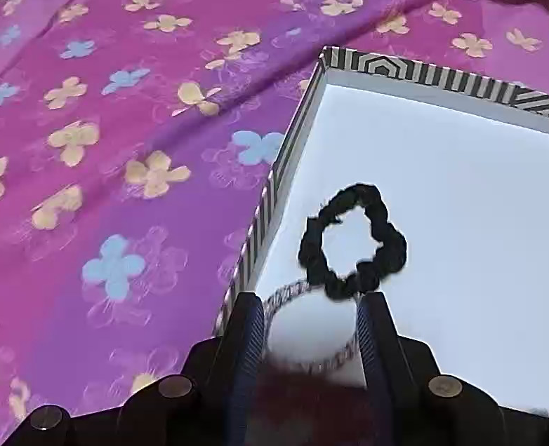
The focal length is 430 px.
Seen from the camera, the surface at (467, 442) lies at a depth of 6.0 cm.
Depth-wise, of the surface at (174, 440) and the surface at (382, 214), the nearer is the surface at (174, 440).
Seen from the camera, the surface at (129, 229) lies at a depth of 25.8 cm.
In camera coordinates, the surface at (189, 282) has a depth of 23.8 cm.
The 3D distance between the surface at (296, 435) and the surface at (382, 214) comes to 13.6 cm.
